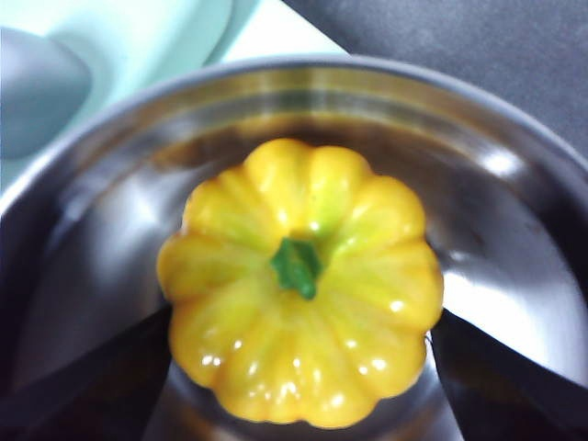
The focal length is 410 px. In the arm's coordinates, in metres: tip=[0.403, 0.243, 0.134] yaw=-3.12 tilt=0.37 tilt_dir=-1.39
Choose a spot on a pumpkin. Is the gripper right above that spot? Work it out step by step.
Pumpkin: pixel (299, 286)
Going straight down, the gripper lands at: (304, 318)
Offset right in the image ~ 0.000 m
Offset up in the image ~ 0.015 m
Image right, in the arm's axes = (cos(yaw), sin(yaw)) = (cos(-3.12), sin(-3.12)) = (-1.000, -0.022)
Image up, in the arm's axes = (-sin(yaw), cos(yaw)) = (0.022, -1.000)
Move = offset right * image right + offset up * image up = 0.000 * (-1.000, -0.022) + 0.015 * (0.022, -1.000) = (0.000, -0.015) m
Goal = tip + move = (0.403, 0.243) + (0.000, -0.015) = (0.403, 0.228) m
Length of the move = sqrt(0.000**2 + (-0.015)**2) = 0.015 m
Lined up (within 0.02 m)? 0.015 < 0.02, so yes
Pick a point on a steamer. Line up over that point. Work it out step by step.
Steamer: pixel (514, 277)
Going straight down, the gripper lands at: (304, 318)
Offset right in the image ~ 0.073 m
Offset up in the image ~ 0.010 m
Image right, in the arm's axes = (cos(yaw), sin(yaw)) = (cos(-3.12), sin(-3.12)) = (-1.000, -0.022)
Image up, in the arm's axes = (-sin(yaw), cos(yaw)) = (0.022, -1.000)
Move = offset right * image right + offset up * image up = 0.073 * (-1.000, -0.022) + 0.010 * (0.022, -1.000) = (-0.073, -0.012) m
Goal = tip + move = (0.403, 0.243) + (-0.073, -0.012) = (0.330, 0.231) m
Length of the move = sqrt((-0.073)**2 + (-0.012)**2) = 0.074 m
Lined up before moving (within 0.02 m)? 0.074 >= 0.02, so no
